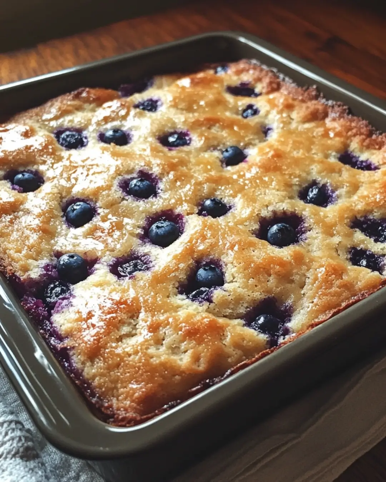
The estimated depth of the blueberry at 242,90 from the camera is 482 millimeters.
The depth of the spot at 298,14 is 609 millimeters.
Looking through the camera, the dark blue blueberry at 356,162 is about 434 millimeters away.
